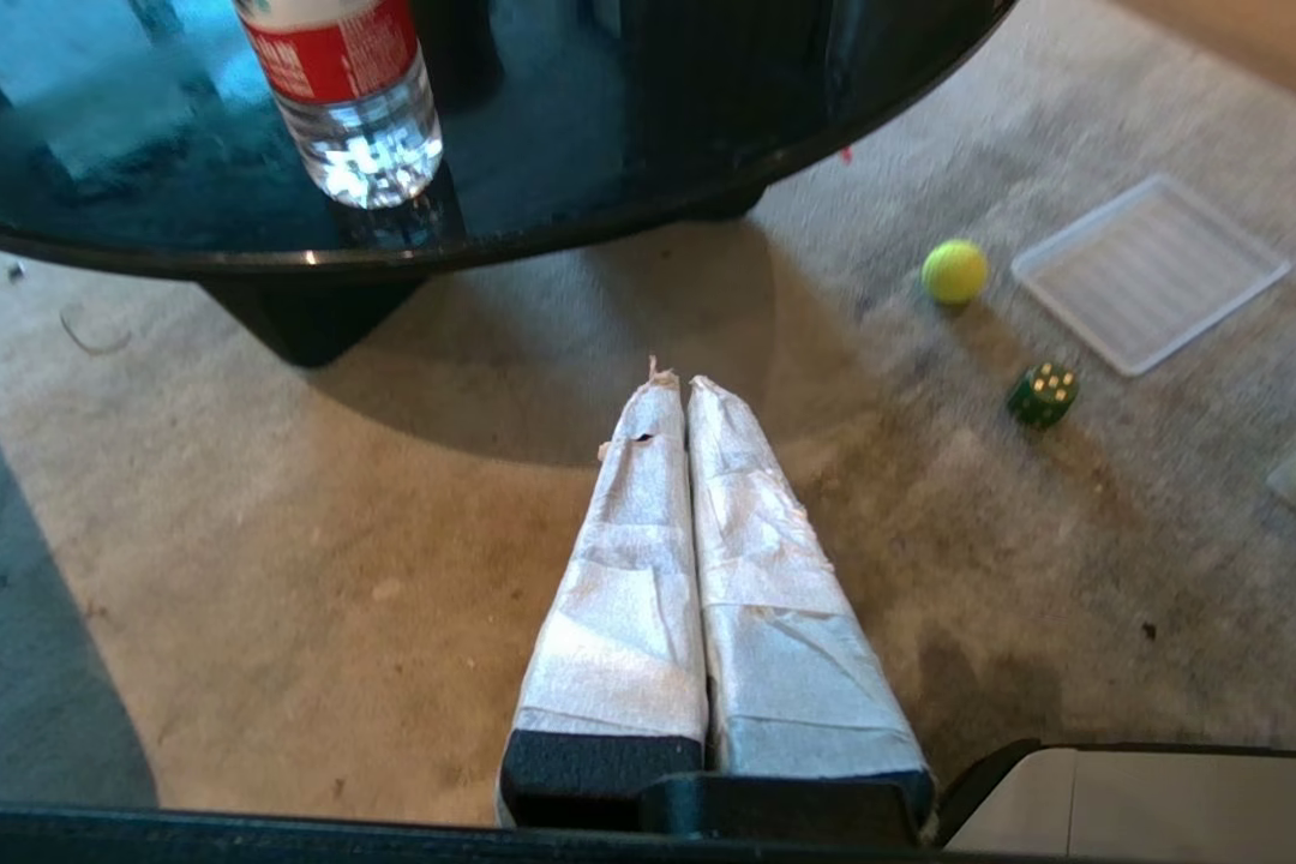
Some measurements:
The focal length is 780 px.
- the tennis ball @ (957, 262) how wide
[mm] No need to be exact.
- ~68 mm
